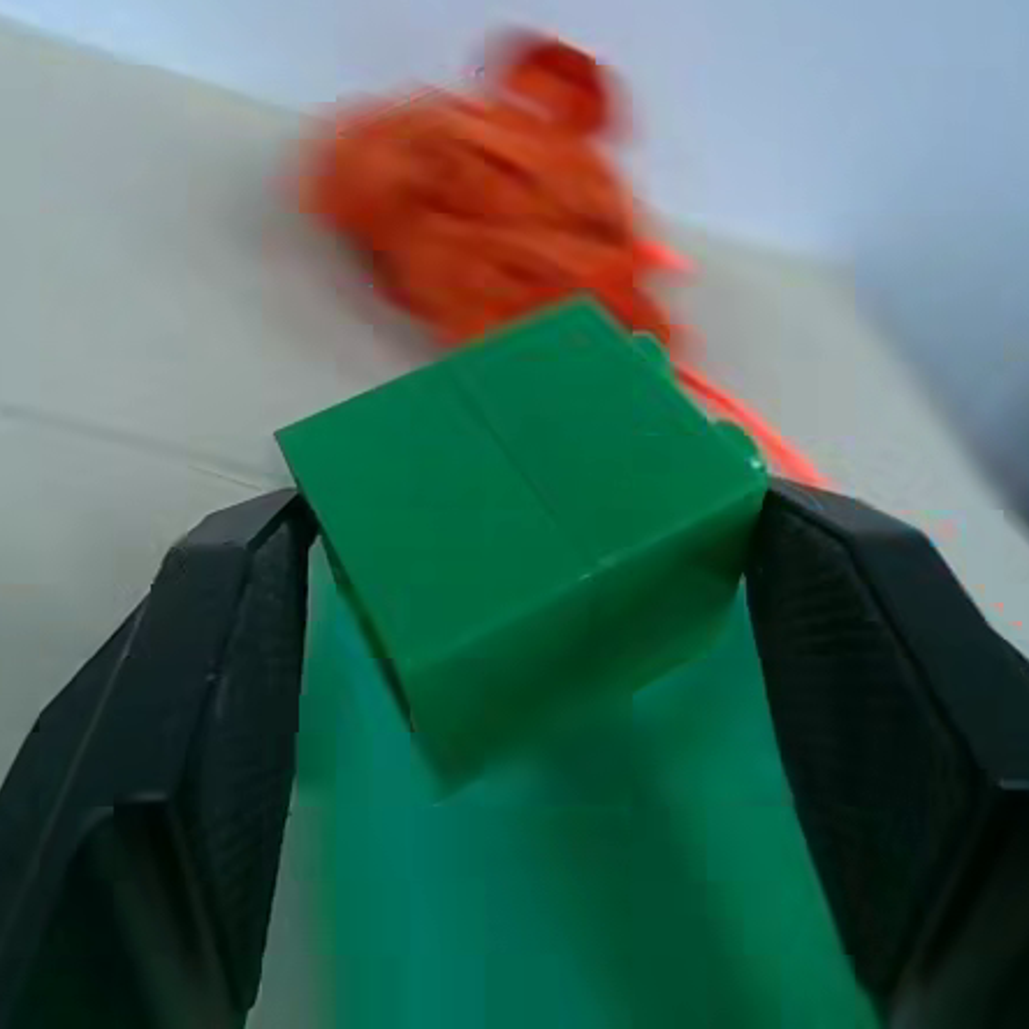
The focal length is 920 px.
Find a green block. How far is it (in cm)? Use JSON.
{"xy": [538, 517], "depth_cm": 8.9}
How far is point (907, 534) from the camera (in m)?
0.077
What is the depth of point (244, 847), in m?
0.070
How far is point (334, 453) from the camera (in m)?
0.096
